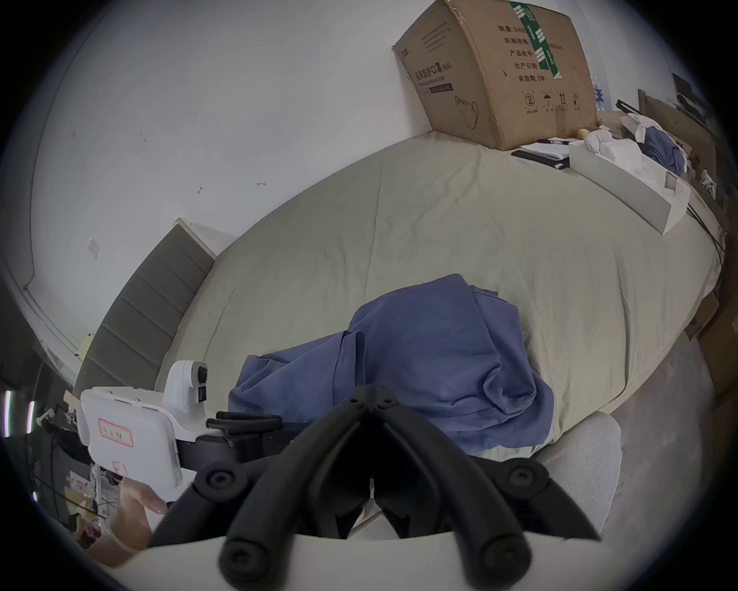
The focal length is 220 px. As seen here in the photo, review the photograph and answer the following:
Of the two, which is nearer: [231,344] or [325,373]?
[325,373]

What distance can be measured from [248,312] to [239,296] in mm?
127

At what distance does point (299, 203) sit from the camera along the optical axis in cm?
87.7

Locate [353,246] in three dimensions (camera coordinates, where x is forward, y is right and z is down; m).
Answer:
(0.435, -0.030, -0.101)

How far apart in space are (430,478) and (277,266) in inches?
23.00

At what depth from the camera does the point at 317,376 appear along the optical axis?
25.1cm

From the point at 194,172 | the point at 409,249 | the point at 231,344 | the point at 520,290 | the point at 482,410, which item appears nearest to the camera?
the point at 482,410

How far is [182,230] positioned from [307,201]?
35.12 inches

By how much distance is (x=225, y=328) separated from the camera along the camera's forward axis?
0.491 meters

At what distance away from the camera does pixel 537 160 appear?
0.355 metres

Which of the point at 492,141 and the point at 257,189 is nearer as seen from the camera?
the point at 492,141

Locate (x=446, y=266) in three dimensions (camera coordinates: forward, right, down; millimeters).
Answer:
(295, 109, -41)

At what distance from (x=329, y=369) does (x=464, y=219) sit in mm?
319

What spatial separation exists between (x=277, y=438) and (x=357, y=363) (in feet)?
0.410

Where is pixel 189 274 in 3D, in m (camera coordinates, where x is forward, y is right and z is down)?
(0.953, -1.000, -0.118)

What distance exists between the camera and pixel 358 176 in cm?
75.1

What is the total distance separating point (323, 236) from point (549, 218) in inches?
19.24

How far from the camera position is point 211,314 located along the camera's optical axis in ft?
1.988

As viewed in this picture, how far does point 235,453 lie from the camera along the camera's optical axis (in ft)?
0.351

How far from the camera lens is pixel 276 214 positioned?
3.181 ft

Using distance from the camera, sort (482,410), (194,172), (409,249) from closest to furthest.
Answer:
(482,410)
(409,249)
(194,172)

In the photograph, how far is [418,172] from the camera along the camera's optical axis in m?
0.542

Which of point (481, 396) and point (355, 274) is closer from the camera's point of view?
point (481, 396)
